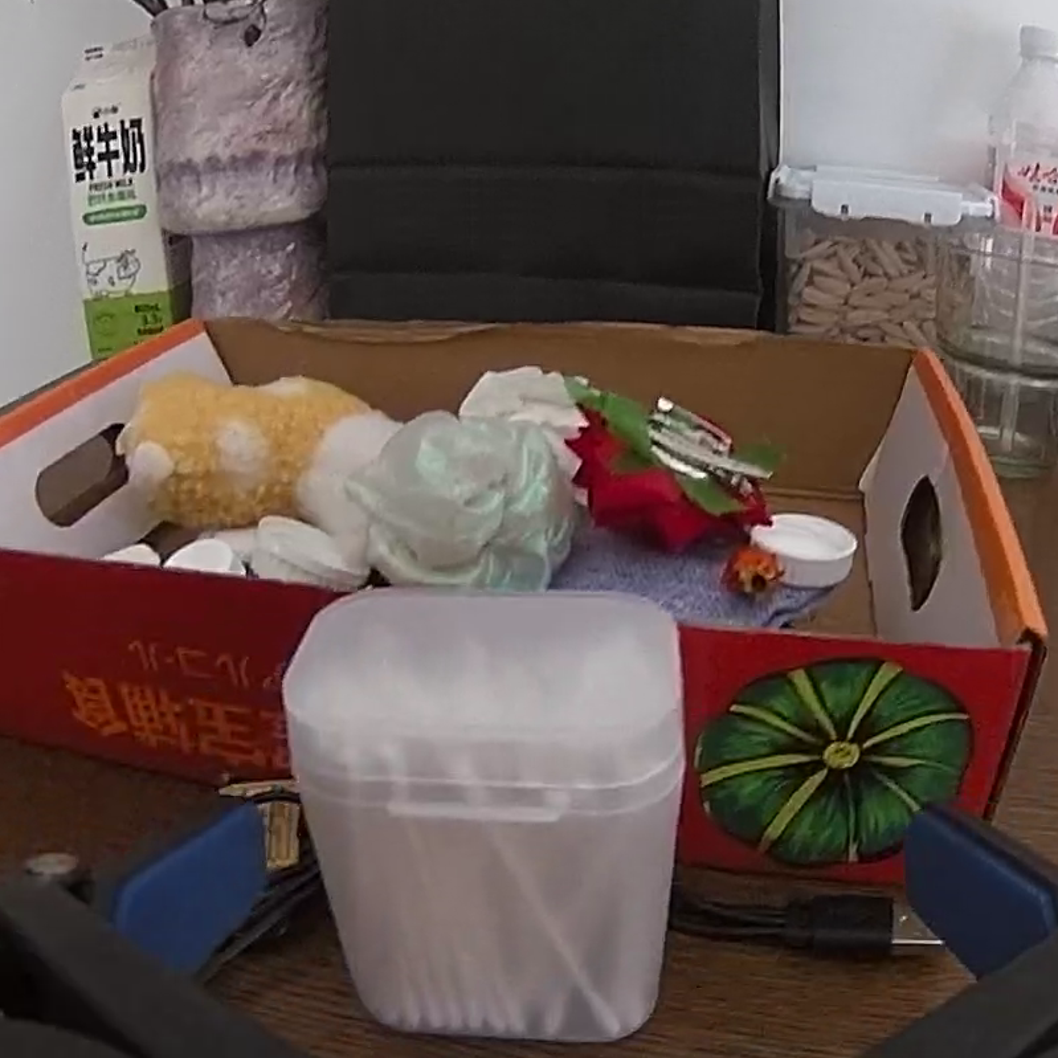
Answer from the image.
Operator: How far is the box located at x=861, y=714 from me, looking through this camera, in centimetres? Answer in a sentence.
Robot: In camera coordinates, the box located at x=861, y=714 has a depth of 19.6 cm.
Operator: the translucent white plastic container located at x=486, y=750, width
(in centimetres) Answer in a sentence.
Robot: For the translucent white plastic container located at x=486, y=750, the width is 6.2 cm.
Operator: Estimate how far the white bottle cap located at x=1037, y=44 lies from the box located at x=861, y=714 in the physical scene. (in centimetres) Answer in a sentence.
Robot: distance from the box located at x=861, y=714 to the white bottle cap located at x=1037, y=44 is roughly 46.8 cm
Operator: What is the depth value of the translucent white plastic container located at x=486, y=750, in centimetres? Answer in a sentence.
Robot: The z-distance from the camera to the translucent white plastic container located at x=486, y=750 is 15.0 cm.
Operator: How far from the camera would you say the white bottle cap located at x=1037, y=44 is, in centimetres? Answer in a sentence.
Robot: In this image, the depth of the white bottle cap located at x=1037, y=44 is roughly 46.1 cm.
